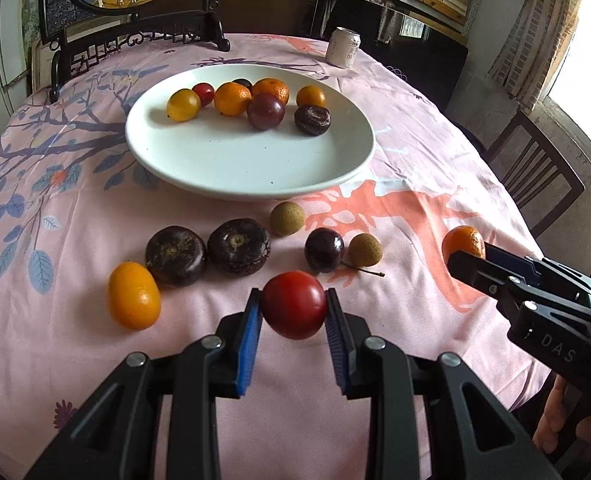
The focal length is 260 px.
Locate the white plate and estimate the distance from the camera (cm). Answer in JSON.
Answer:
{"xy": [250, 166], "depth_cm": 21.7}

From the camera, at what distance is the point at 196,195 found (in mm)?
194

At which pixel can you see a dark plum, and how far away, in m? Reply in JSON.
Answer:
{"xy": [324, 250], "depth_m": 0.168}

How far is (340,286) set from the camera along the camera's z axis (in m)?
0.178

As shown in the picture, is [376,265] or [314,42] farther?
[314,42]

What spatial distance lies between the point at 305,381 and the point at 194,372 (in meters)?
0.091

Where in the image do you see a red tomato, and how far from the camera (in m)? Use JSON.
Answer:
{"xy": [294, 305], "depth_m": 0.106}

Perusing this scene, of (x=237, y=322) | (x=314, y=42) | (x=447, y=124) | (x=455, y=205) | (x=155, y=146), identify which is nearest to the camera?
(x=237, y=322)

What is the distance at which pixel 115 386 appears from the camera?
0.053 metres

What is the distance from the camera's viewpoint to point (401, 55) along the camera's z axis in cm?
176.1

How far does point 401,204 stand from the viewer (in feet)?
0.780

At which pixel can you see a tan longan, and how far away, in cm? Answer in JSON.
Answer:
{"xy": [365, 249], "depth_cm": 17.8}

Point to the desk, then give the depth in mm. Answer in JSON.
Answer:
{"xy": [396, 198], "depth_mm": 241}

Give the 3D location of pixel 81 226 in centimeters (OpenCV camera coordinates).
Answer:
(-17.4, -0.9, 15.3)

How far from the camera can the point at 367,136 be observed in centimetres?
24.3

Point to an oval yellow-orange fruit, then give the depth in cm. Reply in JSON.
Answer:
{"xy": [133, 295], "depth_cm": 11.5}

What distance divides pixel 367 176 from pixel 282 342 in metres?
0.185

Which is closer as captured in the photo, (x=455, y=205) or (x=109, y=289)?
(x=109, y=289)

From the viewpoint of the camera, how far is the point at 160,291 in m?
0.147

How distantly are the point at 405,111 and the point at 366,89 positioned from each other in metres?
0.082

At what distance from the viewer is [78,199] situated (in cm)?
16.4

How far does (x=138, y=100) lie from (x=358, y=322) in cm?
28.0

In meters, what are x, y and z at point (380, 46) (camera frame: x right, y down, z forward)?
(0.856, -1.903, 1.884)
